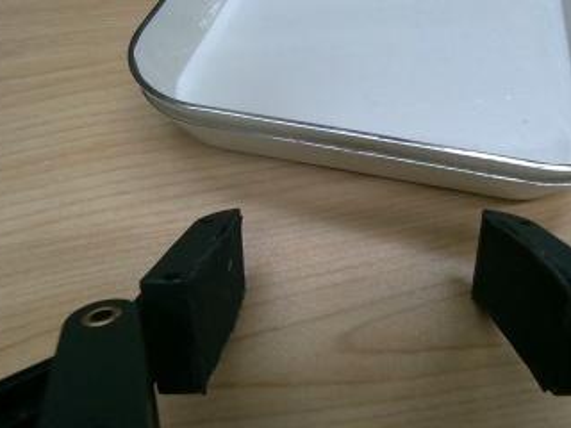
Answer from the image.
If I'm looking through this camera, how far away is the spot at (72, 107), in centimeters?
From the lens, the spot at (72, 107) is about 15.6 cm away.
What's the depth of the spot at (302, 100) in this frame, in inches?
The z-distance from the camera to the spot at (302, 100) is 5.6 in.
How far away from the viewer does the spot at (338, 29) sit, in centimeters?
The depth of the spot at (338, 29) is 16.0 cm.
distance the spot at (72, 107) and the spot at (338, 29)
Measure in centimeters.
In the real scene, the spot at (72, 107) and the spot at (338, 29) are separated by 11.0 cm, point to point.
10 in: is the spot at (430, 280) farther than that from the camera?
No.
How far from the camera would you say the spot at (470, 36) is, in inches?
From the lens, the spot at (470, 36) is about 6.0 in away.
